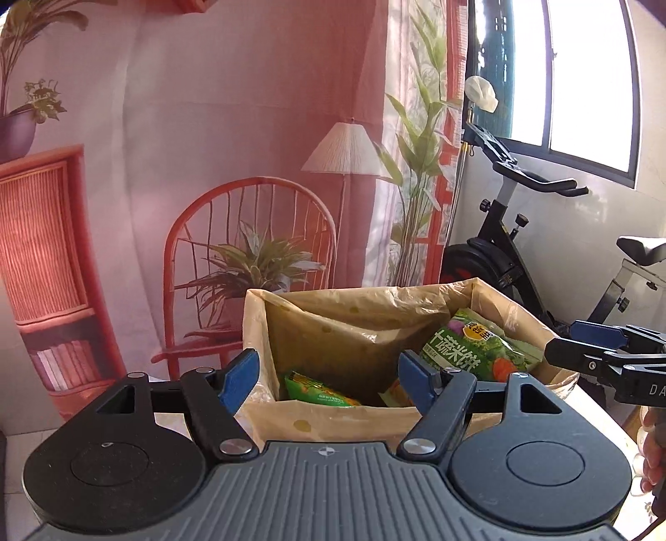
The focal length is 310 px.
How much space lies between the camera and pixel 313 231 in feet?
2.248

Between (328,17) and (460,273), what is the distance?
3.501 ft

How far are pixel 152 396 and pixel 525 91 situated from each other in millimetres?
1871

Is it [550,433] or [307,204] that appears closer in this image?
[550,433]

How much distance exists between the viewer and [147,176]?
43.4 centimetres

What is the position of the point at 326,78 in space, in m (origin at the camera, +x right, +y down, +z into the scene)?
(-0.003, -0.408, 0.535)

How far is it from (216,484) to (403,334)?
1.074 ft

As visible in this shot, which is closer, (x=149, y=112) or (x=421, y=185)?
(x=149, y=112)

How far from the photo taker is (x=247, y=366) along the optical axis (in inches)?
4.68

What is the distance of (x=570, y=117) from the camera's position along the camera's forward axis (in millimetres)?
988

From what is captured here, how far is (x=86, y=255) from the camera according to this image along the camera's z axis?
0.403m

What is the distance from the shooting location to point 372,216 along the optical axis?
777mm

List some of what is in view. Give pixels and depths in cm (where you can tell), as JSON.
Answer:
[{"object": "paper bag", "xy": [333, 420], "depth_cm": 16.3}, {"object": "green chip pack", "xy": [321, 393]}]

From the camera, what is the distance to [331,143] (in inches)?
24.42

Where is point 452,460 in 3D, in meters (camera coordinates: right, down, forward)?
(0.026, 0.038, 0.054)

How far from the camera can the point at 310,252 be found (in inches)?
27.67

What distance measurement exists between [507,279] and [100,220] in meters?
1.272

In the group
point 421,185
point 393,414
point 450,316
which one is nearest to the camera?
point 393,414
